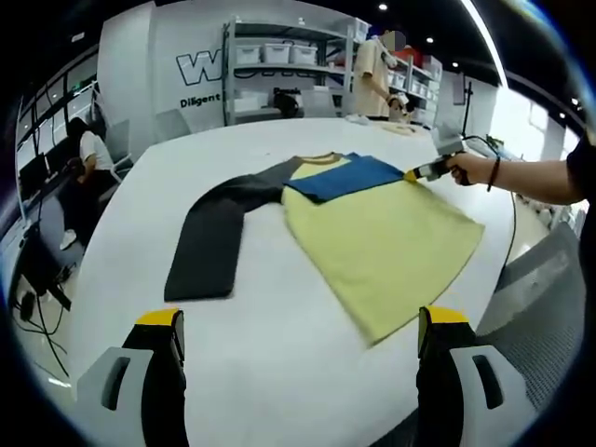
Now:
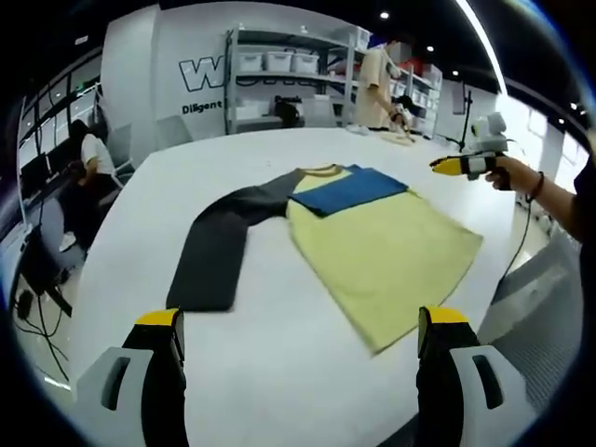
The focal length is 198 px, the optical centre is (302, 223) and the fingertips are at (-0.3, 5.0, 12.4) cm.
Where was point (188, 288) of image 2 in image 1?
[186, 278]
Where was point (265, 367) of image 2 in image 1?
[264, 357]
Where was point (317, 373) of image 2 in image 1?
[313, 366]
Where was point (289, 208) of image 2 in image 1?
[284, 194]
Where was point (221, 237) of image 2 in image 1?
[217, 225]
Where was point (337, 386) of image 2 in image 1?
[334, 379]
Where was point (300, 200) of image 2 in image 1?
[296, 187]
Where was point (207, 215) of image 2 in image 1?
[202, 203]
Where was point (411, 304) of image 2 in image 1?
[409, 295]
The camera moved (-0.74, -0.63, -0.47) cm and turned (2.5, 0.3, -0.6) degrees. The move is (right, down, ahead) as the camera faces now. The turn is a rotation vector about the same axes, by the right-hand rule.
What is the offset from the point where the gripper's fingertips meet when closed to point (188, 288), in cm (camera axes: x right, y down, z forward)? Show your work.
In image 1: (186, 278)
Lens distortion: too large to triangulate
Estimated depth ~ 20.2 cm
Right of the camera ~ -13.8 cm
Down from the camera ~ 7.9 cm
Offset = (right, down, depth) - fingertips = (-13.8, 7.9, 20.2) - (-0.3, 5.0, 12.4) = (-13.5, 2.9, 7.8) cm
Is that point where the fingertips would close? no
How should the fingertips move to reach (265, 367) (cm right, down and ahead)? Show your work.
In image 1: (264, 357)
Lens distortion: too large to triangulate
Estimated depth ~ 14.5 cm
Right of the camera ~ -3.4 cm
Down from the camera ~ 13.3 cm
Offset = (right, down, depth) - fingertips = (-3.4, 13.3, 14.5) - (-0.3, 5.0, 12.4) = (-3.1, 8.3, 2.1) cm
Is that point where the fingertips would close? no
